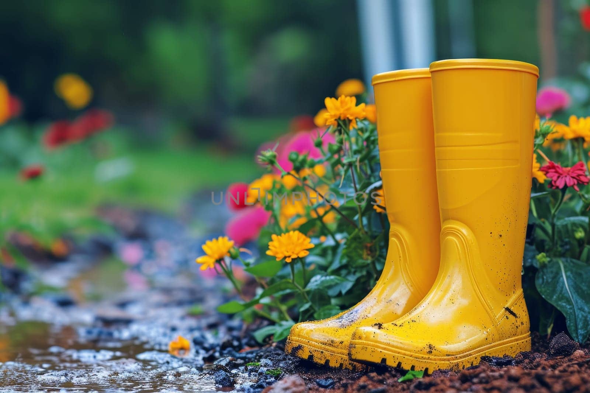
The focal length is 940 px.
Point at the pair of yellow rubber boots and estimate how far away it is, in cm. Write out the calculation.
Pixel: (444, 221)
Endpoints: (408, 368), (483, 61)
Apparent size = √((483 - 408)² + (368 - 61)²) = 316 px
Physical size ≈ 37.7 cm
Distance = focal length × physical size / apparent size = 940 × 37.7 / 316 = 112.1 cm
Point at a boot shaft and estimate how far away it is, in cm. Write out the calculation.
Pixel: (486, 156)
Endpoints: (476, 60), (501, 292)
Apparent size = √((501 - 476)² + (292 - 60)²) = 233 px
Physical size ≈ 27.7 cm
Distance = focal length × physical size / apparent size = 940 × 27.7 / 233 = 111.8 cm
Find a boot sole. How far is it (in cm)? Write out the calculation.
Pixel: (433, 363)
Endpoints: (352, 357), (529, 348)
Apparent size = √((529 - 352)² + (357 - 348)²) = 177 px
Physical size ≈ 20.1 cm
Distance = focal length × physical size / apparent size = 940 × 20.1 / 177 = 106.7 cm
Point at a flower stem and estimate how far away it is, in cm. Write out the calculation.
Pixel: (324, 198)
Endpoints: (279, 166), (357, 227)
Apparent size = √((357 - 279)² + (227 - 166)²) = 99 px
Physical size ≈ 13.6 cm
Distance = focal length × physical size / apparent size = 940 × 13.6 / 99 = 129.1 cm
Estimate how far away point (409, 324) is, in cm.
108.5
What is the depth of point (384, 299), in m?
1.164
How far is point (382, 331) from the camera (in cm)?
107.1
